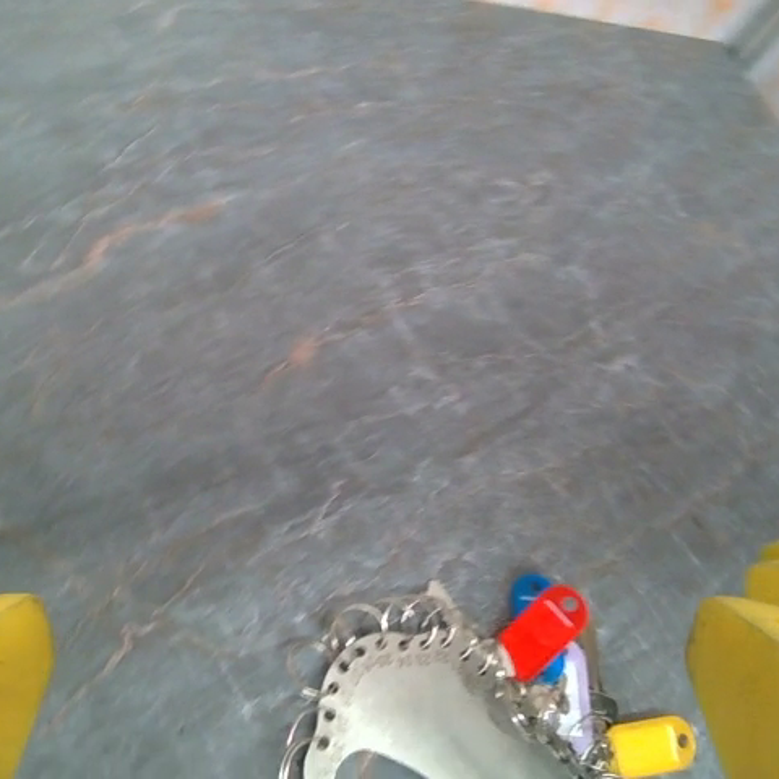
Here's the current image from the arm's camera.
> If a marble started at the red tag at x=554, y=620 and rolled straight toward the right edge of the photo, would it cross the photo's centre line?
no
> Sorting the red tag at x=554, y=620 and the yellow-orange key at x=658, y=745 by pixel row counted from the top, largest first, which ends up first in the list: the red tag at x=554, y=620 or the yellow-orange key at x=658, y=745?
the yellow-orange key
